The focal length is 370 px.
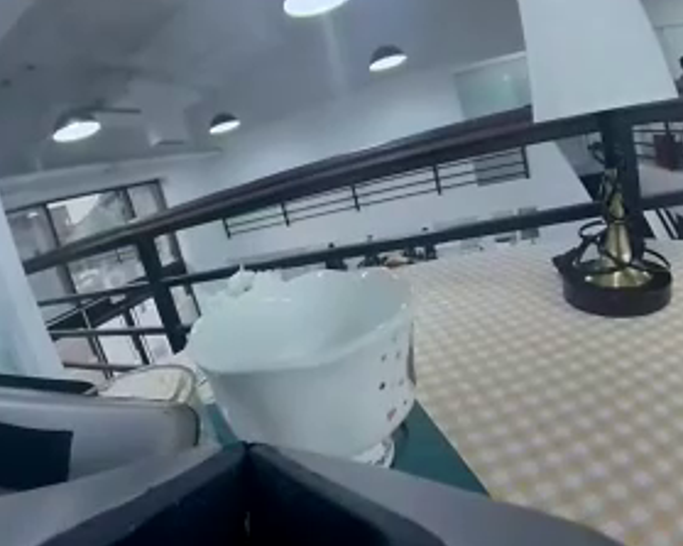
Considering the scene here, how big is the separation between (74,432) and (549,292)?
0.501 m

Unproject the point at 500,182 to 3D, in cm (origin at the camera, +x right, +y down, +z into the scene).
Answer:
(231.0, -127.2, 521.7)

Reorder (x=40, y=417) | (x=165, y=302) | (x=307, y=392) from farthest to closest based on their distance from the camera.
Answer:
1. (x=165, y=302)
2. (x=307, y=392)
3. (x=40, y=417)

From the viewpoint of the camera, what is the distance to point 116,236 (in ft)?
3.609

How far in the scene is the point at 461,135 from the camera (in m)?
0.768

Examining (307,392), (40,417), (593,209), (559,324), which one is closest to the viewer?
(40,417)

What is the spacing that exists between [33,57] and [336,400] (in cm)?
445.5

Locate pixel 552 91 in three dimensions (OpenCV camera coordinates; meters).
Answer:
(0.218, -0.177, 0.340)

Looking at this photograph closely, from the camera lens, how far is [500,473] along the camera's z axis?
0.733ft

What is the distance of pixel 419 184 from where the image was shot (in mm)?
5671

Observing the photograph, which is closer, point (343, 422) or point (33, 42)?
point (343, 422)

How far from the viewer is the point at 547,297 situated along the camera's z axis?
1.464ft

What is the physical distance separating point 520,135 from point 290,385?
800 mm

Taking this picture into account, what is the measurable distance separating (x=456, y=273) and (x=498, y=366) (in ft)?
0.909

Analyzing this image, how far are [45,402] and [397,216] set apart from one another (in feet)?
19.182

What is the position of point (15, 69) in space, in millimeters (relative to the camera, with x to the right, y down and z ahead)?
(-3221, -2153, 2528)

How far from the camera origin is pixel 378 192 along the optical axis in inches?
232.38

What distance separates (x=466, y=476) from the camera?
0.509 ft

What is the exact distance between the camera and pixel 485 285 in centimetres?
52.4

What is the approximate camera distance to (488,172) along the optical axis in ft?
17.485

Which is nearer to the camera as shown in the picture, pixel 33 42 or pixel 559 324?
pixel 559 324

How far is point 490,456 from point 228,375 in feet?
0.673

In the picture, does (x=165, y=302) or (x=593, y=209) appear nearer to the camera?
(x=593, y=209)
